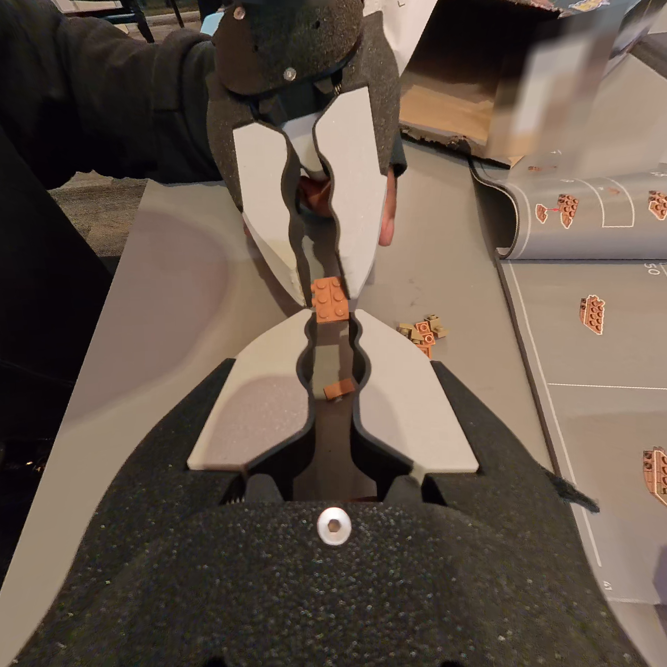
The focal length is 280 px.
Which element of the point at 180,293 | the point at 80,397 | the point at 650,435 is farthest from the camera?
the point at 180,293

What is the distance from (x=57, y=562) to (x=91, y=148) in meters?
0.316

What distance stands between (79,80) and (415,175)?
28.3cm

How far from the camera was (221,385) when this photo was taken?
0.084 meters

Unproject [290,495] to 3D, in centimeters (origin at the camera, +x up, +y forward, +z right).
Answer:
(-8.3, 14.3, -2.2)

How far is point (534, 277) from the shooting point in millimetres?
192

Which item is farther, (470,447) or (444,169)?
(444,169)

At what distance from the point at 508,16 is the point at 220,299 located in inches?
19.21

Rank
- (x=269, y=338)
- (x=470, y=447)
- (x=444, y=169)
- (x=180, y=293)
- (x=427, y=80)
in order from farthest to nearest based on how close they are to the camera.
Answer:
(x=427, y=80)
(x=444, y=169)
(x=180, y=293)
(x=269, y=338)
(x=470, y=447)

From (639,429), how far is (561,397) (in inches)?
1.47

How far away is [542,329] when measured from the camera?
0.175 meters

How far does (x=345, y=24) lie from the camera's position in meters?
0.123

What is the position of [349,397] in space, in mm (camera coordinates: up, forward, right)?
(-38, 166, 10)

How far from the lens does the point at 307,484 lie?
14.5cm

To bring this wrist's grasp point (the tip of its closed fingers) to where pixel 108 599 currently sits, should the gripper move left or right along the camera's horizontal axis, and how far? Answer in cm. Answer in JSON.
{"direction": "left", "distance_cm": 3.3}

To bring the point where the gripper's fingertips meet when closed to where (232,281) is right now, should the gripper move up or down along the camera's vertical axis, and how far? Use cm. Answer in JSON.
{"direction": "up", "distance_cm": 3.0}

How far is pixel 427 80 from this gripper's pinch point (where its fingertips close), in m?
0.367

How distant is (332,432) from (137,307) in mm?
167

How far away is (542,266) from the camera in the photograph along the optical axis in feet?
0.642

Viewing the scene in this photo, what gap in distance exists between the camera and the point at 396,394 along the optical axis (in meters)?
0.082

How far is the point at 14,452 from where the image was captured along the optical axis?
15.4cm

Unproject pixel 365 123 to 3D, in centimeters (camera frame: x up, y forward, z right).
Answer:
(9.3, 12.5, 1.4)

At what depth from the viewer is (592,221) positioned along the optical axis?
17.3cm

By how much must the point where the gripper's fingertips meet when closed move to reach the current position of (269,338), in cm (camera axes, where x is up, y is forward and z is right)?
(-1.2, -3.9, -2.4)

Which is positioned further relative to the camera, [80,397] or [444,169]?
[444,169]

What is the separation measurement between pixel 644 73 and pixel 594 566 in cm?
50.5

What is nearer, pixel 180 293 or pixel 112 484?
pixel 112 484
